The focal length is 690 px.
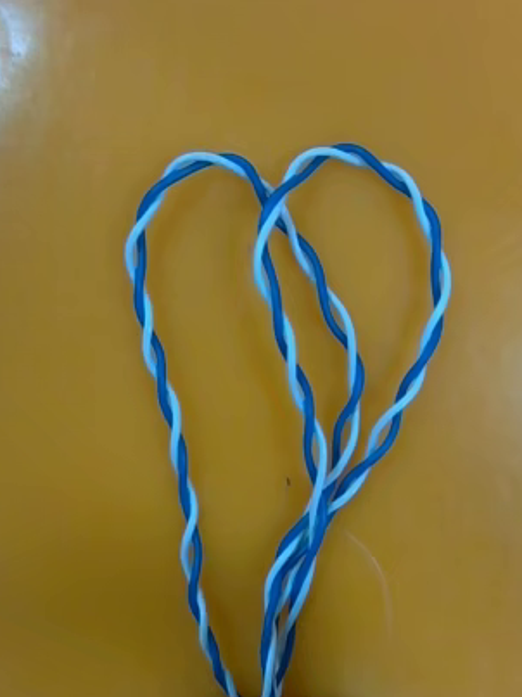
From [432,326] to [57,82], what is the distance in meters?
0.06

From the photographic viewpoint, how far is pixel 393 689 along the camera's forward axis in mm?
98

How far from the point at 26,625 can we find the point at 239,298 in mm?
57

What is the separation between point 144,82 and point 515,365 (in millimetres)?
63

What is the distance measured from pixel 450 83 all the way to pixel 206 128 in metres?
0.03

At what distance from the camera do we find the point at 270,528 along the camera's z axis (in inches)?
3.80

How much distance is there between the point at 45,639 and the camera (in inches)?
3.88

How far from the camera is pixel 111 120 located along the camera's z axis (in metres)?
0.09

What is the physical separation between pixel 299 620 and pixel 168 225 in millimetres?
59

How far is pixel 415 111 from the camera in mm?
92

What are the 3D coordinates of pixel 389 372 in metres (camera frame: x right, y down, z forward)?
(0.018, 0.003, 0.094)

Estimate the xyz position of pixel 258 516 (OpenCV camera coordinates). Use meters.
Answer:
(0.000, 0.024, 0.096)

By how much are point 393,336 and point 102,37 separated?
0.06 m

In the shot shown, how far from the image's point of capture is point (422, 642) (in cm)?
9.8

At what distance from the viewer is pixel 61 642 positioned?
0.323 ft

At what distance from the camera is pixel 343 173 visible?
9.2 centimetres

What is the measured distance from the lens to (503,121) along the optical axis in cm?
9.2

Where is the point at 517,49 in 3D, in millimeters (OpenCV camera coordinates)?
(34, -39, 91)
